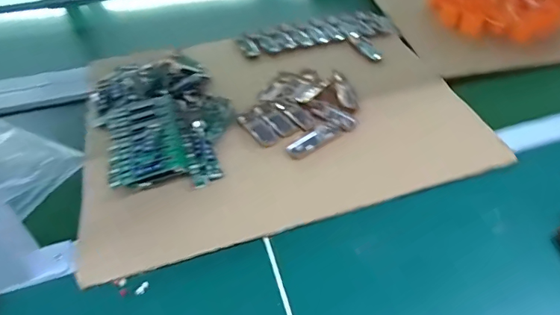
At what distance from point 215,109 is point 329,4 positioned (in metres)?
0.96

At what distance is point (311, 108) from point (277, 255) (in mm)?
238

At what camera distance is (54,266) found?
1.606ft

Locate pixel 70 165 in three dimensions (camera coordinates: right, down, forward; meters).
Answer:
(-0.266, 0.009, 0.588)

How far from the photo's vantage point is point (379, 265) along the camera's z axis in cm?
46.3

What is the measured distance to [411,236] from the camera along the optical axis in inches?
18.34

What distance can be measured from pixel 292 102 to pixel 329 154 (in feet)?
0.34

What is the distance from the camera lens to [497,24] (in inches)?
29.48

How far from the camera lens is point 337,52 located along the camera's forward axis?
2.438ft

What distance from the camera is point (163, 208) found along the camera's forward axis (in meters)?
0.54

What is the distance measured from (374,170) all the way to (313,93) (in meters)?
0.17

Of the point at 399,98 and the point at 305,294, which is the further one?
the point at 399,98

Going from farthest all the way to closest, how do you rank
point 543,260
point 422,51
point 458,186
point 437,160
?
point 422,51
point 437,160
point 458,186
point 543,260

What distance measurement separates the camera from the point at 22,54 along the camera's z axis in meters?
0.85

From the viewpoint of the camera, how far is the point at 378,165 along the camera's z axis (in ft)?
1.94

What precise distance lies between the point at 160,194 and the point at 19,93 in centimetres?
32.6

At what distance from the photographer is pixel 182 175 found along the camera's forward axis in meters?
0.55

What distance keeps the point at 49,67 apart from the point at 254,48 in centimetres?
42.3

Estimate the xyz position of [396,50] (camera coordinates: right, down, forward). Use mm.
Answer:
(204, -188, 741)

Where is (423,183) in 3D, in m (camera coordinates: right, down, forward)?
(0.196, 0.035, 0.580)

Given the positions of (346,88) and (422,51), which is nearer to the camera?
(346,88)

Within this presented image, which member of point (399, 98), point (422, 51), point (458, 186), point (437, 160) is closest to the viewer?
point (458, 186)

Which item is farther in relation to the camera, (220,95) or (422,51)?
(422,51)
